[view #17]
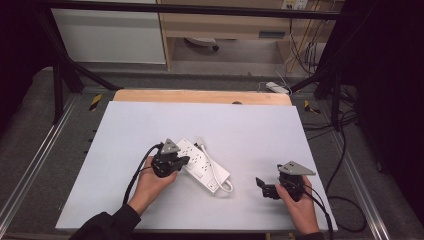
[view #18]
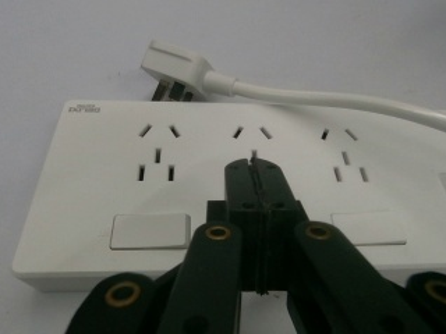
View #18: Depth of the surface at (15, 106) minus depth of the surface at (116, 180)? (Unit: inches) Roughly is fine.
2
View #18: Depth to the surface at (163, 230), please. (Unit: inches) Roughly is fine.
5
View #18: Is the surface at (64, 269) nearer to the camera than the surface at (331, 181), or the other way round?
surface at (64, 269)
